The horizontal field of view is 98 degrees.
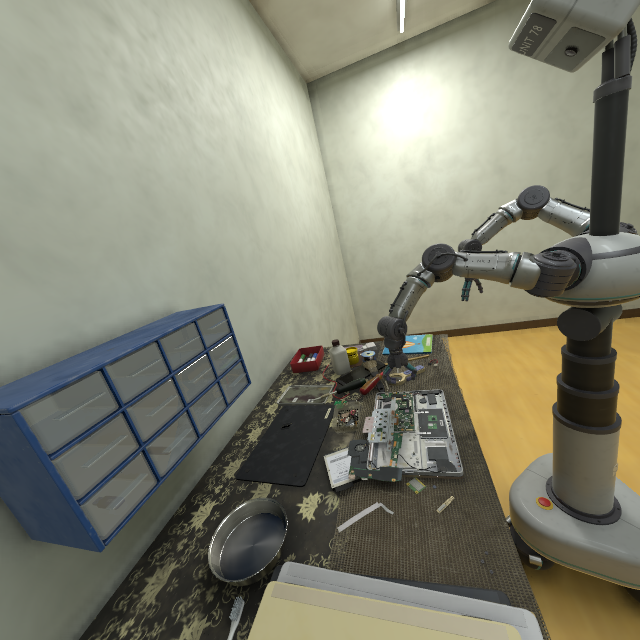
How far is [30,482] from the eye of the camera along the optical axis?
0.370 metres

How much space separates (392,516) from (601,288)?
682mm

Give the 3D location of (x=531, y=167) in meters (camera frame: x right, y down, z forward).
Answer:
(1.738, -1.253, 2.278)

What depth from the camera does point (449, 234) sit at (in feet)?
8.516

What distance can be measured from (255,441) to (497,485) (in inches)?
47.83

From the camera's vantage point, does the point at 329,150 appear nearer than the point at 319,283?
No

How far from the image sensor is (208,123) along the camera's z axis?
102.9cm

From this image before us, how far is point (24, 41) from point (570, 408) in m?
1.545

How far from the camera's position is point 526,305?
262.9cm

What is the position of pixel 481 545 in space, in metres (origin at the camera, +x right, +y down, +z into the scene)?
(0.264, 0.369, 0.454)

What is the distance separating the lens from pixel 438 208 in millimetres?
2548

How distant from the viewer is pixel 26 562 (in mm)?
431

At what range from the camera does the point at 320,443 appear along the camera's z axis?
0.759 meters

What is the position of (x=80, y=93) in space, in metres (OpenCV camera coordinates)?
(-0.523, -0.495, 0.606)

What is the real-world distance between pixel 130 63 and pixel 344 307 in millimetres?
2171

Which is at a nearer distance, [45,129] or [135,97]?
[45,129]

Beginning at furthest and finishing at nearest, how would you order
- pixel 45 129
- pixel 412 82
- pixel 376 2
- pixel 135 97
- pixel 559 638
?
pixel 412 82 → pixel 376 2 → pixel 559 638 → pixel 135 97 → pixel 45 129

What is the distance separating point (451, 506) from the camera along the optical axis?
525mm

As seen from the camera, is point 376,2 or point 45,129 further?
point 376,2

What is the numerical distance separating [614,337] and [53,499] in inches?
129.34

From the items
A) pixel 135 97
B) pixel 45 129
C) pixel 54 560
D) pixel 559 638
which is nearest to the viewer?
pixel 54 560

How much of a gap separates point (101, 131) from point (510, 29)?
9.581 ft

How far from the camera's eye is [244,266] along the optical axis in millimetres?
1127
